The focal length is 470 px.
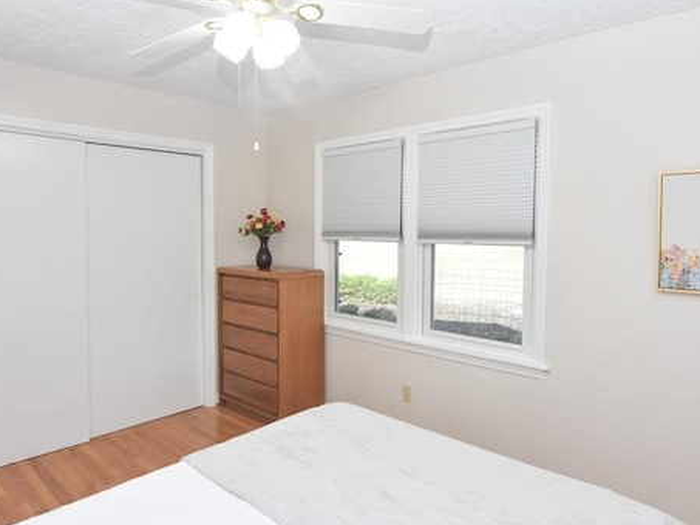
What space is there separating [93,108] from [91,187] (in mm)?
515

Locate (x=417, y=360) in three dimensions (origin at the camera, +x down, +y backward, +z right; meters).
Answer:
(0.63, -3.06, 0.44)

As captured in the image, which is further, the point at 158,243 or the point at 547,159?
the point at 158,243

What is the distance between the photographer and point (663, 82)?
2.06m

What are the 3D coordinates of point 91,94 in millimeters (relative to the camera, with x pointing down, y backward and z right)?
(-1099, -3117, -1682)

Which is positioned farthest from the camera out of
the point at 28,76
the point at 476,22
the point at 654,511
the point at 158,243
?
the point at 158,243

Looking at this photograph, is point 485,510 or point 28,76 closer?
point 485,510

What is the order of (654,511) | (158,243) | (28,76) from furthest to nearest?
(158,243) → (28,76) → (654,511)

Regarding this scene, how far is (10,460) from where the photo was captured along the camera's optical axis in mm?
2970

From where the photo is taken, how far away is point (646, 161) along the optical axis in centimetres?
213

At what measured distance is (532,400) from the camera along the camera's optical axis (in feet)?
8.36

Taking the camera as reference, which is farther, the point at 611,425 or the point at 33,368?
the point at 33,368

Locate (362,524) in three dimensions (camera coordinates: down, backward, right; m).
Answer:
(0.77, -1.41, 0.04)

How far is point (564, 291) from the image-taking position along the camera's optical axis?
2.42 meters

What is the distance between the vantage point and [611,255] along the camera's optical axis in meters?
2.26

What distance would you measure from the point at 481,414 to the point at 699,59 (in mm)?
2048

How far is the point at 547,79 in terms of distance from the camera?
7.92 feet

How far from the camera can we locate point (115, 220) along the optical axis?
3330mm

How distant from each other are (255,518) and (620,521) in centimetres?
108

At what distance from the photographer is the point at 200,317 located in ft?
12.6

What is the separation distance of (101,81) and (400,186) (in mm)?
2097

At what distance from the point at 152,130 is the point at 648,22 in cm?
306

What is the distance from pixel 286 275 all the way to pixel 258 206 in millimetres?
992
